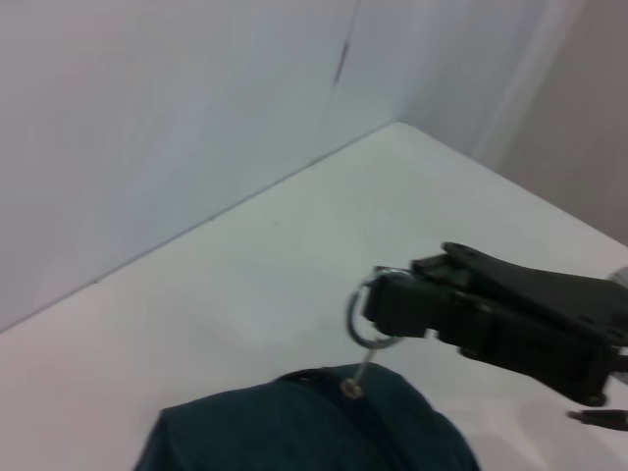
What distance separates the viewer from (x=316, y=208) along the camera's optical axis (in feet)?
2.061

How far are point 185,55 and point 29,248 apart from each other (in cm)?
16.3

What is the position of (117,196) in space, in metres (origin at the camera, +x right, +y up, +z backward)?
(-0.137, 0.030, -0.433)

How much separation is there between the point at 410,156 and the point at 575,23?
80.0 centimetres

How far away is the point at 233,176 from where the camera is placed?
1.808 feet

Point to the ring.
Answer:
[363, 319]

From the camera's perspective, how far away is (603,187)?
1413 millimetres

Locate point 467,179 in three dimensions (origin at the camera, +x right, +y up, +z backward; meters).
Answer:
(0.202, 0.075, -0.760)

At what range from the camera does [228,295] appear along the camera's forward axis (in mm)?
505

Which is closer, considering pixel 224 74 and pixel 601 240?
pixel 224 74

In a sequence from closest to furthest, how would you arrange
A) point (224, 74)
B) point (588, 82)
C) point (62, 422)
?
point (62, 422) < point (224, 74) < point (588, 82)

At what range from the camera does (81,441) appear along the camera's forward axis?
381 millimetres

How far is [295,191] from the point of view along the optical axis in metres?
0.640

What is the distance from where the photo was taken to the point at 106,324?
0.450 m

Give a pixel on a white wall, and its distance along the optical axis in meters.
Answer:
[176, 127], 0.440 meters

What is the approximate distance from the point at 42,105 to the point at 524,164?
4.466ft

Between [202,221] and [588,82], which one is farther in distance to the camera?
[588,82]

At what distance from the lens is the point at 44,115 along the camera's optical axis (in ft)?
1.099

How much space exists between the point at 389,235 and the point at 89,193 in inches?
12.70
